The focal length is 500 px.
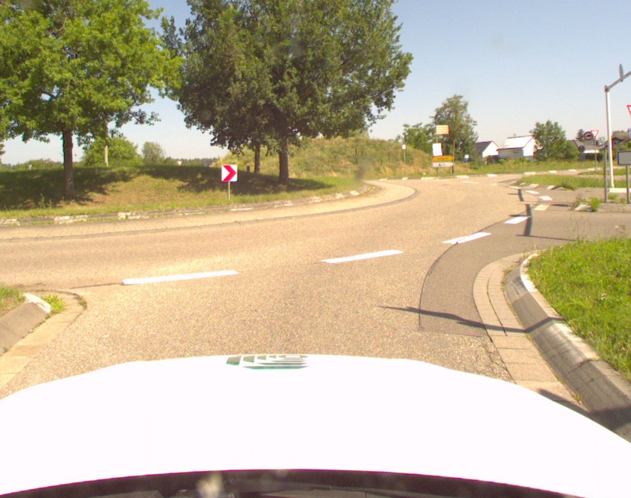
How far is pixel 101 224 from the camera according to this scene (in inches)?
455

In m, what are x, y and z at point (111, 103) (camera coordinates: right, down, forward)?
(-5.75, -3.97, 13.10)

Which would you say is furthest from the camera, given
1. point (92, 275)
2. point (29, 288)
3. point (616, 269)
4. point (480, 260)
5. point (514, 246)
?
point (514, 246)

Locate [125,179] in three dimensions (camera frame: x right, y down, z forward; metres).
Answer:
(-6.99, -2.45, 17.48)

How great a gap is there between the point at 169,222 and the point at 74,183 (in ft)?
18.6

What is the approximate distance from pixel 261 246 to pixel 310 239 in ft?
3.85

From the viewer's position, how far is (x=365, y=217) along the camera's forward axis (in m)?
13.0

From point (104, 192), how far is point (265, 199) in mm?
5443

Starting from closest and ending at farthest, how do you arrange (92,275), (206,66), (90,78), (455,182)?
1. (92,275)
2. (90,78)
3. (206,66)
4. (455,182)

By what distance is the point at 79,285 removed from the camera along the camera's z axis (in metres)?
6.24

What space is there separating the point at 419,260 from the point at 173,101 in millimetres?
12348

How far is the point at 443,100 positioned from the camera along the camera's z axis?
119 feet

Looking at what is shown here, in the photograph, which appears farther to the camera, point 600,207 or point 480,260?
point 600,207

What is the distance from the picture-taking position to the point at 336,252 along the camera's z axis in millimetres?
8449

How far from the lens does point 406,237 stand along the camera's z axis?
9899 millimetres

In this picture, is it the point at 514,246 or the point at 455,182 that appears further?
the point at 455,182

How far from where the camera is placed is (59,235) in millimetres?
10262

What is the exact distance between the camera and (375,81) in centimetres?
1756

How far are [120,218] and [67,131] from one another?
4626mm

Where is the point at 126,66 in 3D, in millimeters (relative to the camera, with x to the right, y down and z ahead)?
(-5612, -5272, 13683)

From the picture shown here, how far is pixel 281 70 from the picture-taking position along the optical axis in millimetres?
17193

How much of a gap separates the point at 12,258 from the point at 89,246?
4.45 ft
